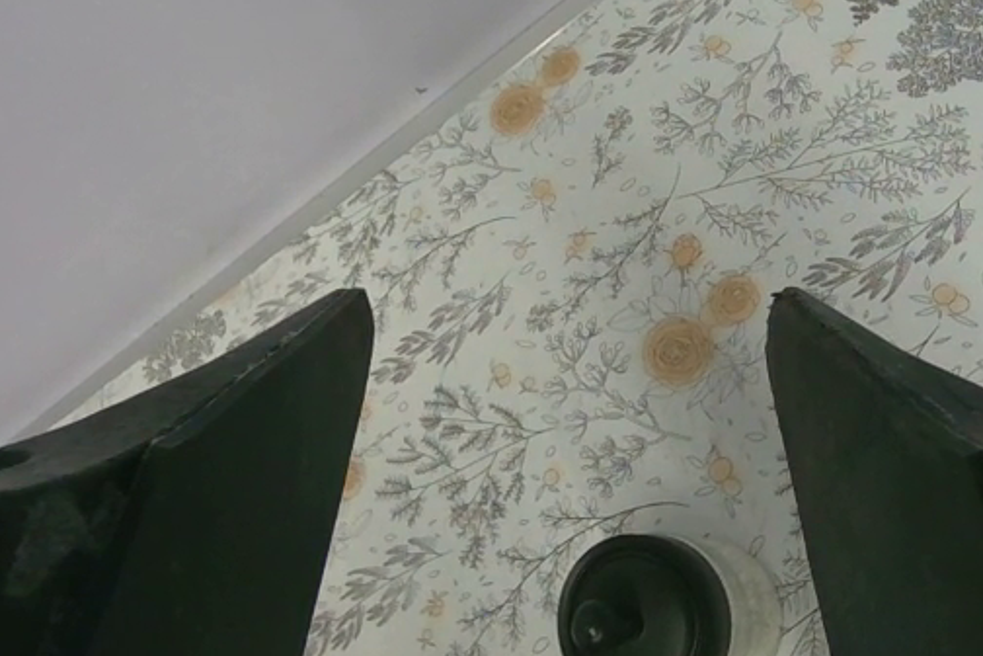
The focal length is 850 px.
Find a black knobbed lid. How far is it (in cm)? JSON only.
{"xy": [644, 600], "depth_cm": 30.5}
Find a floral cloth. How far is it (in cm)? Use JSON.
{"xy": [788, 122], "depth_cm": 47.6}
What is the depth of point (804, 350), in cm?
12.4
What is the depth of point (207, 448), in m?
0.086
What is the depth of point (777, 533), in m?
0.398
